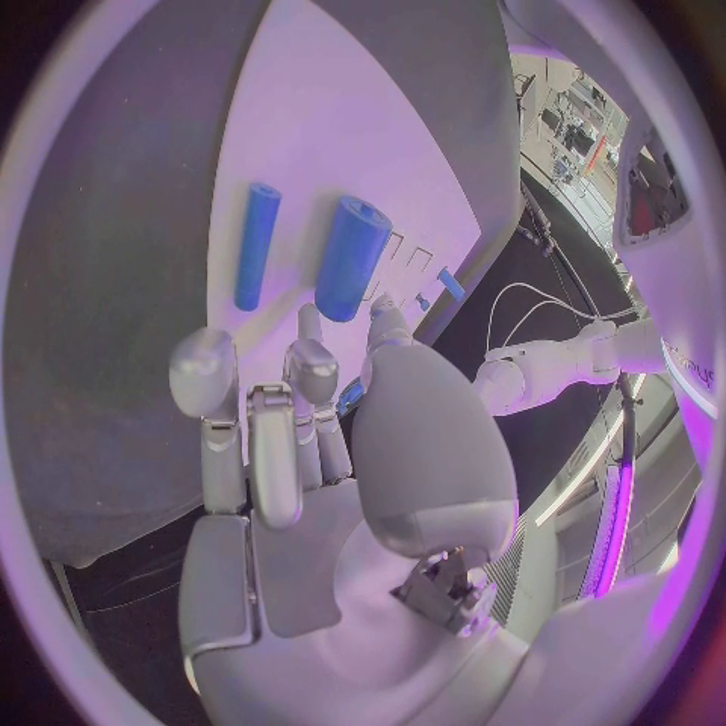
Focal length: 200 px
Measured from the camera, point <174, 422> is 5 inches away.
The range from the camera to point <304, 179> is 3 inches.
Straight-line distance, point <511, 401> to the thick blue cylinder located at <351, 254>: 16 inches.
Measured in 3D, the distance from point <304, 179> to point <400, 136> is 3 inches.
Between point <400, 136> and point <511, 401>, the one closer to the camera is point <400, 136>.
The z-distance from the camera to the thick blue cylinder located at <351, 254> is 4 inches.
